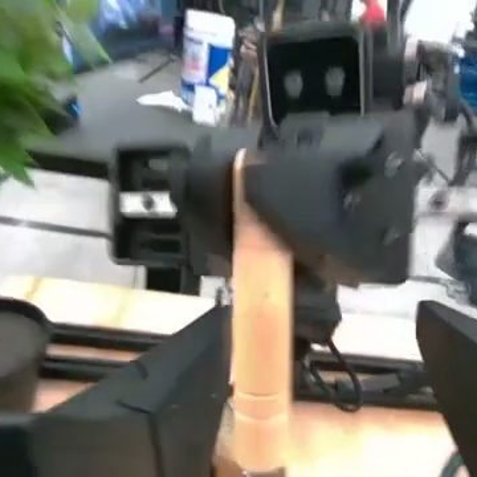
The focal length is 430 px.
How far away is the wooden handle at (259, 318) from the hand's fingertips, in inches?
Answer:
0.7 inches
